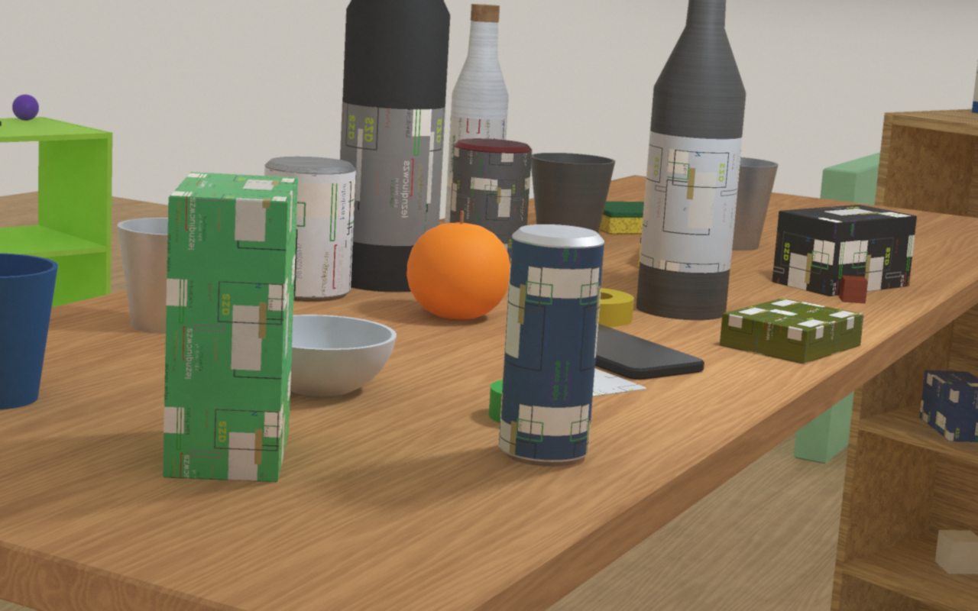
What's the distance from my viewpoint to the spot at pixel [740, 350]? Measure in inches. Number only. 50.7
how far away is the spot at pixel [0, 343] from the camera in this shot
Measure in inches. Number only. 39.4
Does the camera see the bowl at [337, 363] at a greater distance than the box at [229, 326]? (yes/no) Yes.
Camera-to-can at [551, 344] range? Measure in inches. Number only. 37.4
Relative to the camera, is the spot at pixel [595, 383] farther off than the spot at pixel [247, 257]? (yes/no) Yes.
